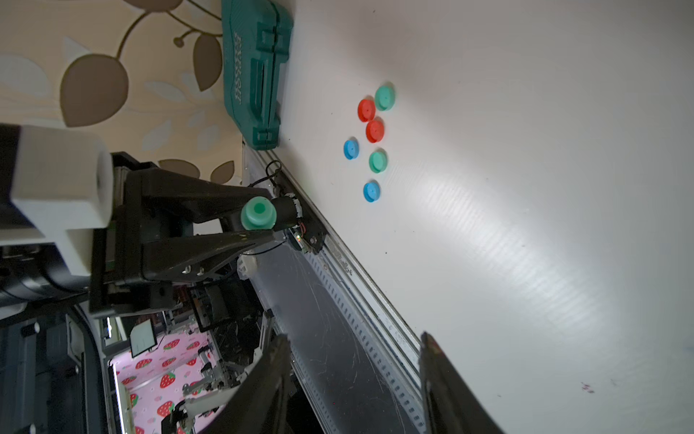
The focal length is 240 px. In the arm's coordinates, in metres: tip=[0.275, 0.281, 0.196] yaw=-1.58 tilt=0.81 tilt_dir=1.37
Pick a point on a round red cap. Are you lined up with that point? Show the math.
Round red cap: pixel (367, 107)
Going straight down, the gripper lands at: (505, 223)
Offset right in the picture ≈ -0.169 m
Offset up in the picture ≈ 0.098 m
Picture right, in the arm's axes = (cos(yaw), sin(yaw)) = (cos(-1.58), sin(-1.58)) = (-0.009, -1.000)
Picture up, in the arm's axes = (-sin(yaw), cos(yaw)) = (1.000, -0.009)
Move = offset right · picture right + offset up · picture up = -0.169 · (-0.009, -1.000) + 0.098 · (1.000, -0.009) = (0.100, 0.168) m
New position = tip + move = (0.275, 0.281) + (0.100, 0.168) = (0.375, 0.449) m
Distance to move = √(0.100² + 0.168²) = 0.196 m
Lined up (within 0.02 m)? 0.196 ≥ 0.02, so no
